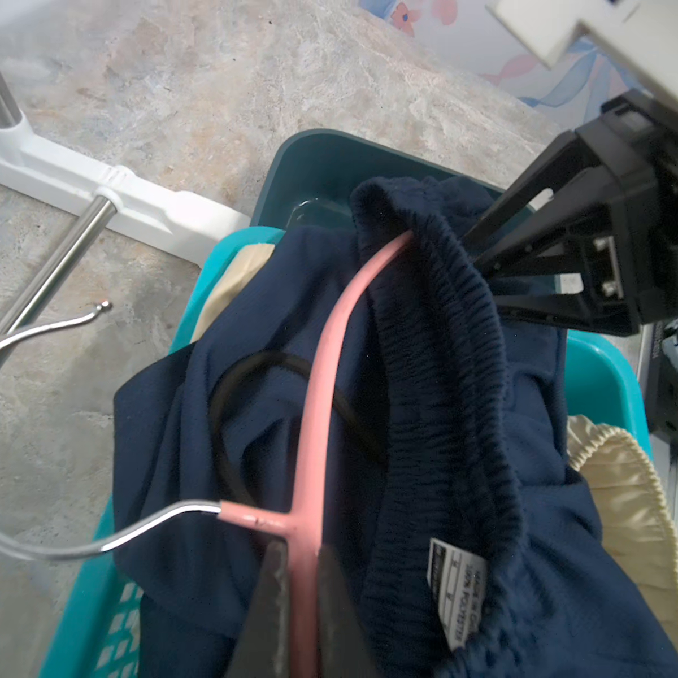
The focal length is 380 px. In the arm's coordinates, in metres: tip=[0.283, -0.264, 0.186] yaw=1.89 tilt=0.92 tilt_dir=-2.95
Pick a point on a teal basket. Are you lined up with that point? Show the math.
Teal basket: at (97, 637)
Where the gripper would land if lowered straight down: (271, 546)
Gap right in the image ≈ -0.069 m
Gap up in the image ≈ -0.027 m
Image right, in the arm's axes = (cos(yaw), sin(yaw)) = (cos(1.89), sin(1.89)) = (-0.314, 0.949)
Image up, in the arm's axes = (-sin(yaw), cos(yaw)) = (-0.949, -0.314)
Move = gap right × image right + gap up × image up = -0.069 × (-0.314, 0.949) + (-0.027) × (-0.949, -0.314) = (0.047, -0.057) m
New position = tip + move = (0.283, -0.264) + (0.047, -0.057) = (0.330, -0.321) m
Length of the move = √(0.047² + (-0.057)²) = 0.074 m
Lined up (within 0.02 m)? 0.074 ≥ 0.02, so no
